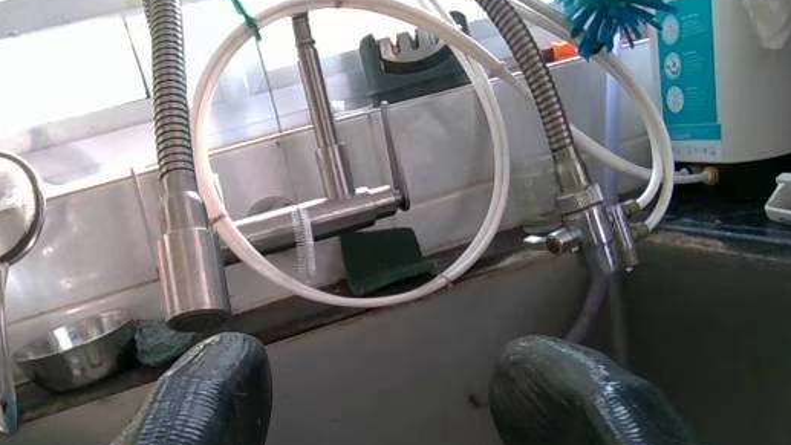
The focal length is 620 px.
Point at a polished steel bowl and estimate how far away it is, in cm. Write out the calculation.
Position in the image: (77, 354)
Edge pixels: (27, 374), (133, 331)
Apparent size = √((133 - 27)² + (374 - 331)²) = 114 px
True size ≈ 7.5 cm
Distance from the camera = focal length · true size / apparent size = 620 · 7.5 / 114 = 40.8 cm
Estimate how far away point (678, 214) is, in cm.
45.6
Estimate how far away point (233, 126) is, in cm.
48.1
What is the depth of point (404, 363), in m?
0.47
